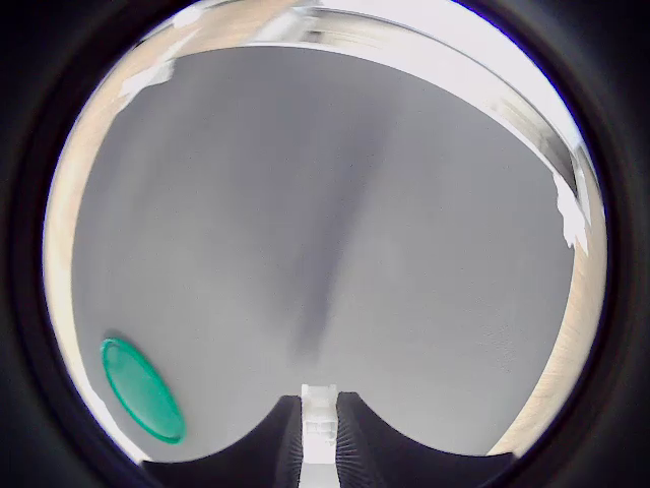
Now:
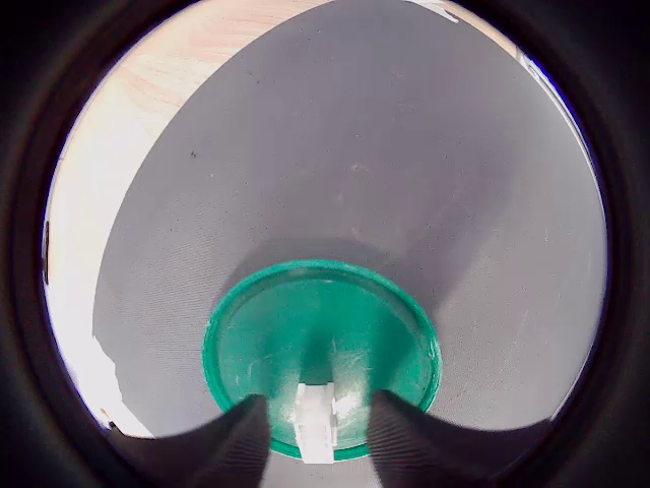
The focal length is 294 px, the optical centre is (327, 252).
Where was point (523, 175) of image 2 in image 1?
[165, 242]
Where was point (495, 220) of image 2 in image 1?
[148, 296]
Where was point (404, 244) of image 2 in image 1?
[122, 325]
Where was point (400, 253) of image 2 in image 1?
[122, 330]
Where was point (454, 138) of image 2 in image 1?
[123, 250]
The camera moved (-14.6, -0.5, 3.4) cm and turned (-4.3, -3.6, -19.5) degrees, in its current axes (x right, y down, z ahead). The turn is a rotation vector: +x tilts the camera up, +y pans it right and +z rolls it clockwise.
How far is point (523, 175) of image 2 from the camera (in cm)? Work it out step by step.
Same point in image 1: (165, 242)
Lens distortion: too large to triangulate
Estimated depth ≈ 8.5 cm
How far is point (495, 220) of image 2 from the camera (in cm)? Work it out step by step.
Same point in image 1: (148, 296)
Lens distortion: too large to triangulate
Estimated depth ≈ 8.7 cm
